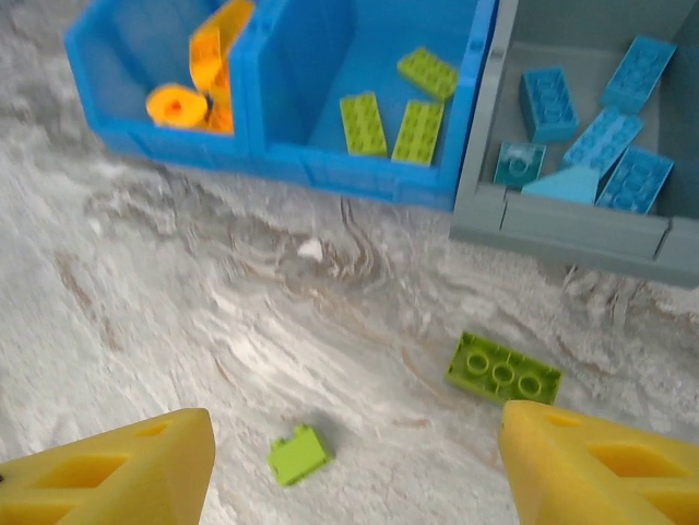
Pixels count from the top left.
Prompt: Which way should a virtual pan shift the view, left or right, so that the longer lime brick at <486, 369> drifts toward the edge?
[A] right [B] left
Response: [B]

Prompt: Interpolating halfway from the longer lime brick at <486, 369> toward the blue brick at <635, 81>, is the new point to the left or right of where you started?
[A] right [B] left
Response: [A]

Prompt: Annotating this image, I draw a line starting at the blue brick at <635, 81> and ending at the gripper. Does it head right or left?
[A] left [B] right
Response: [A]

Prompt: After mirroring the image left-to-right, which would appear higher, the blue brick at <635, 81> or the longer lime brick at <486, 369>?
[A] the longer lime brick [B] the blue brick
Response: [B]

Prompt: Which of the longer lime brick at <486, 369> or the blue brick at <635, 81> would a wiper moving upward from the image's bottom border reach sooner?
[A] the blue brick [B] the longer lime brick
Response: [B]

